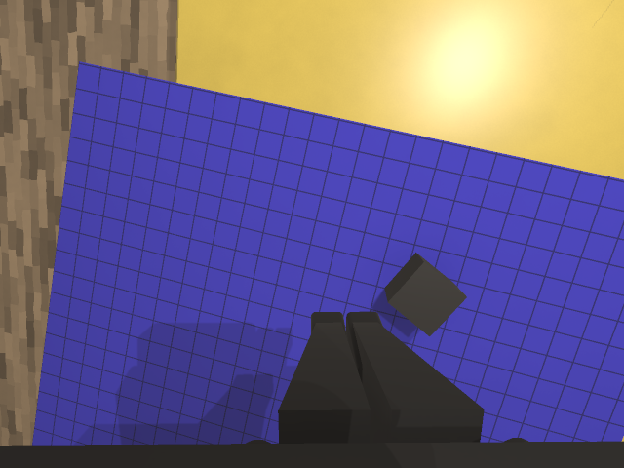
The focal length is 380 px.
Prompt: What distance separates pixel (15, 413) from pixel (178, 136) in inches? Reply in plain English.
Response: Just about 48.4 inches.

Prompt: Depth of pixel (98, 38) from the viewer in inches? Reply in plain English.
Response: It's 35.2 inches away.

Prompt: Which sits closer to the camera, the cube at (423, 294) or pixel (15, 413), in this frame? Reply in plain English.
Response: Pretty sure it's the cube at (423, 294).

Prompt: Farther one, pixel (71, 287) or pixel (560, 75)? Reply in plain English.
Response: Farther: pixel (71, 287)

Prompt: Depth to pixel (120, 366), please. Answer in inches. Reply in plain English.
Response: Maybe 11.6 inches.

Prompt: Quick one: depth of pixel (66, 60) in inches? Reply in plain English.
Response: Depth: 35.9 inches.

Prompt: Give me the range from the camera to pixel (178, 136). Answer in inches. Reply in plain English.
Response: 10.4 inches, roughly.

